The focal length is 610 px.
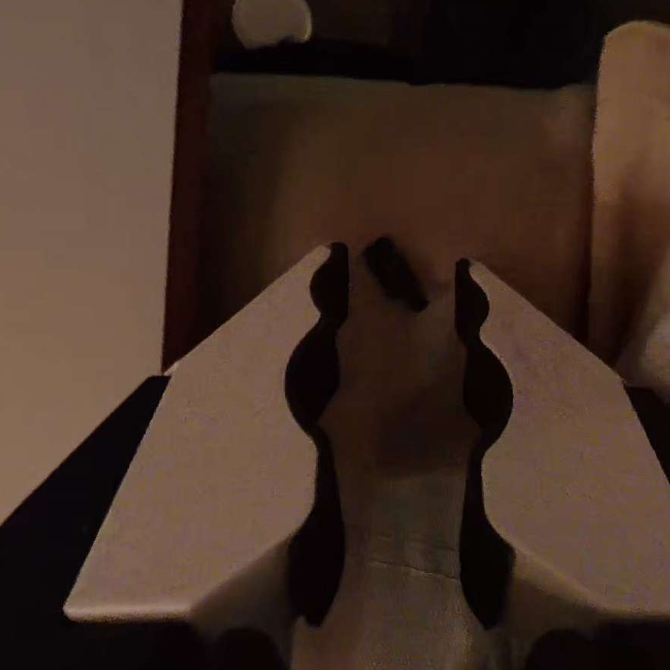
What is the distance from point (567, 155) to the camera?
166mm

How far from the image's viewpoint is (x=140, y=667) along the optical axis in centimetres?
6.2

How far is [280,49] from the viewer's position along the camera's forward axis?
0.38 m

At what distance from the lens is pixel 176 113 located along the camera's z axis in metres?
0.12

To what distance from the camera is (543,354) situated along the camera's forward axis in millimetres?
97

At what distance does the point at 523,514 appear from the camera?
7.2 centimetres

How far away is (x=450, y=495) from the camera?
0.452 feet
